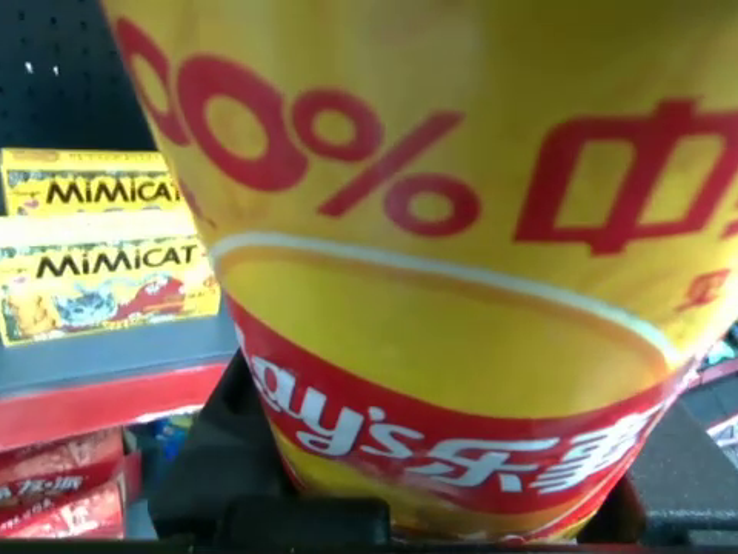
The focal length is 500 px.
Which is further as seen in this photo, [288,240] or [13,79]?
[13,79]

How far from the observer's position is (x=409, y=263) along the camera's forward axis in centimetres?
4.4

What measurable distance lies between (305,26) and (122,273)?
1.411ft

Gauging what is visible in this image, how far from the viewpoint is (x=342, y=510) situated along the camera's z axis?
0.230 feet

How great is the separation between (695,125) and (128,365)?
18.23 inches

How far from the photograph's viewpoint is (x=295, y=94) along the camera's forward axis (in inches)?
1.47

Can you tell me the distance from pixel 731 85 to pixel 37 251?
0.431 metres

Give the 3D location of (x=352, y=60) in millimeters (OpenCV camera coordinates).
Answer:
(-1, -15, 35)

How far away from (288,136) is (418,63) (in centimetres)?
1.2

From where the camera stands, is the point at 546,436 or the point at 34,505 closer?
the point at 546,436

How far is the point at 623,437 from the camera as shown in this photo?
60 mm

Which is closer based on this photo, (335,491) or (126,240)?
(335,491)

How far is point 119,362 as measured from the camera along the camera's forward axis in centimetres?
42.9

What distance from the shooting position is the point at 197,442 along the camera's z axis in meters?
0.084

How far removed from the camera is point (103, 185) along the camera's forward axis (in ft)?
1.518

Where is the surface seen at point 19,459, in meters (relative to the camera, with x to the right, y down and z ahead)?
(-0.424, 0.221, 0.632)

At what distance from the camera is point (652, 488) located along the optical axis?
7.3 cm
